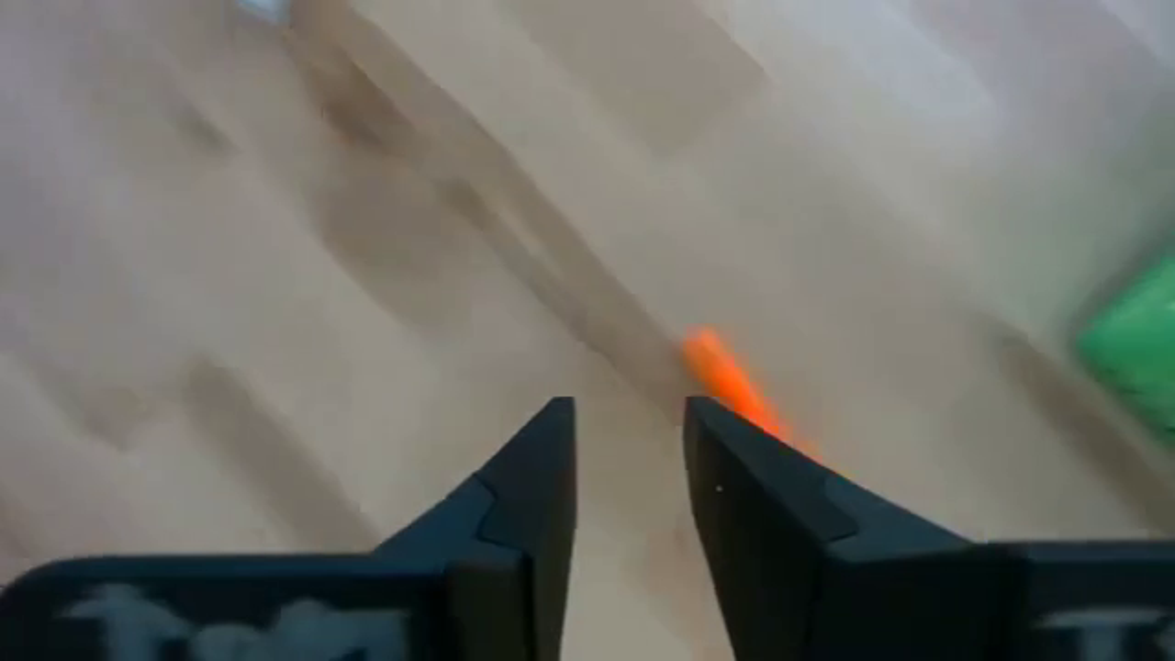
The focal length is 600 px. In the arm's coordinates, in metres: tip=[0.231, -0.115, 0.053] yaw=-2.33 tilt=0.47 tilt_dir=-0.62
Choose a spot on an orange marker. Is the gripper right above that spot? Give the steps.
Orange marker: at (731, 390)
Spot straight below the gripper: (635, 412)
Offset right in the picture ≈ 0.028 m
Offset up in the picture ≈ 0.006 m
Picture right, in the arm's axes = (cos(yaw), sin(yaw)) = (cos(-2.33), sin(-2.33)) = (-0.688, -0.725)
Picture up, in the arm's axes = (-sin(yaw), cos(yaw)) = (0.725, -0.688)
Move = offset right × picture right + offset up × picture up = 0.028 × (-0.688, -0.725) + 0.006 × (0.725, -0.688) = (-0.015, -0.024) m
Goal = tip + move = (0.231, -0.115) + (-0.015, -0.024) = (0.216, -0.139) m
Distance to move = √((-0.015)² + (-0.024)²) = 0.028 m
Lined up (within 0.02 m)? 0.028 ≥ 0.02, so no
